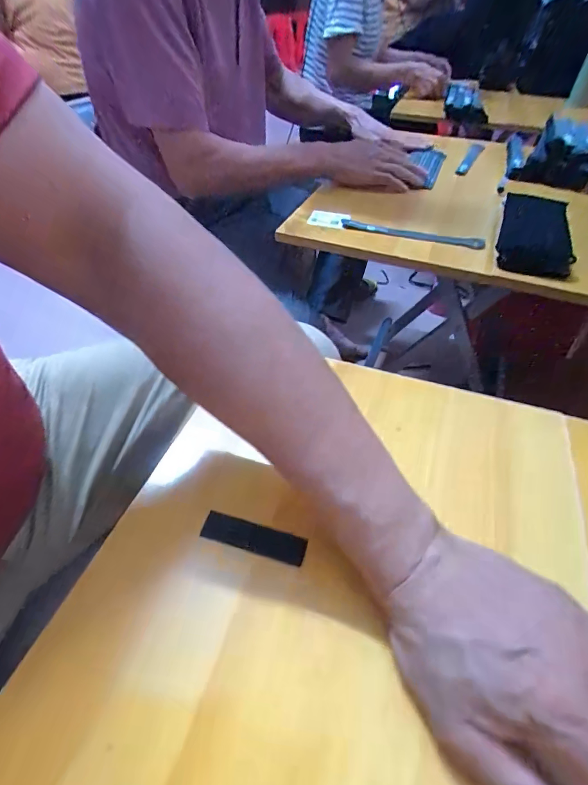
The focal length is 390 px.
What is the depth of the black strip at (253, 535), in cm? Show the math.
Edges: (203, 522), (305, 554)
Physical span: about 7.1 cm
Span in the image = sqrt((305 - 203)^2 + (554 - 522)^2) = 107 px
Depth = focal length * physical span / span in the image = 390 * 7.1 / 107 = 25.9 cm
